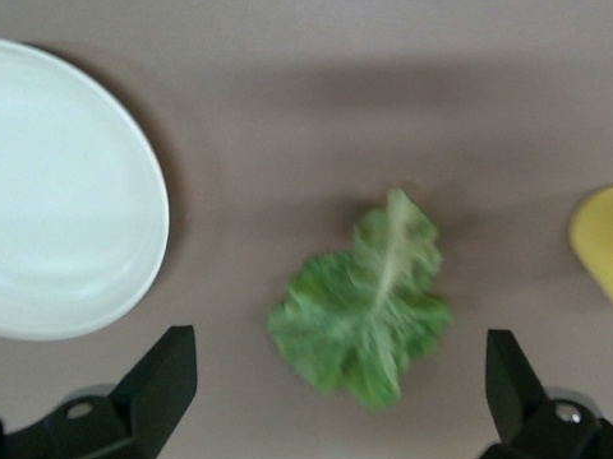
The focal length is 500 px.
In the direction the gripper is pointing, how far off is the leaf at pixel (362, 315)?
166 mm

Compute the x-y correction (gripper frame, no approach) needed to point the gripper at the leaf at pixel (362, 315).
1 mm to the right and 64 mm down

